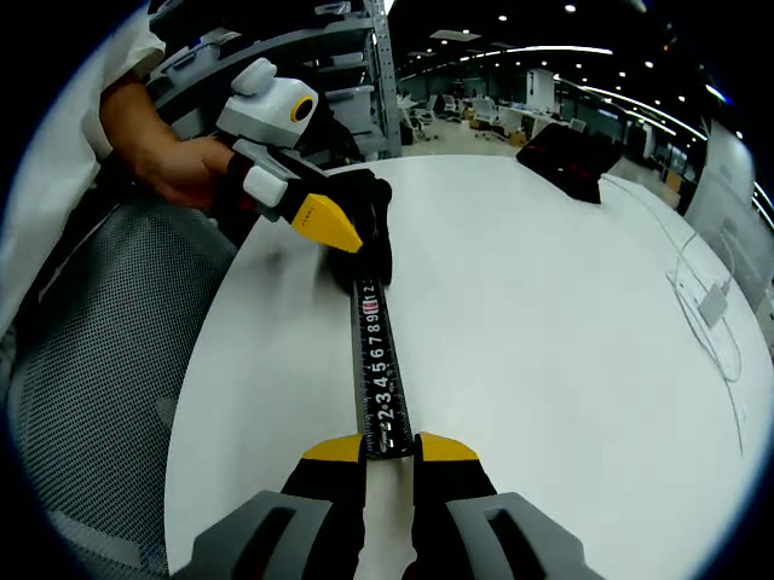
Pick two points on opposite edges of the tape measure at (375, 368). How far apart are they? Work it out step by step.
Real span ≈ 2.3 cm
Opposite edges: (355, 373), (396, 365)
Span in the image = √((396 - 355)² + (373 - 365)²) = 42 px
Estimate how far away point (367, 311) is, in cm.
16.3
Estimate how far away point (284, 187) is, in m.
0.144
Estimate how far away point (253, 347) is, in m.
0.180
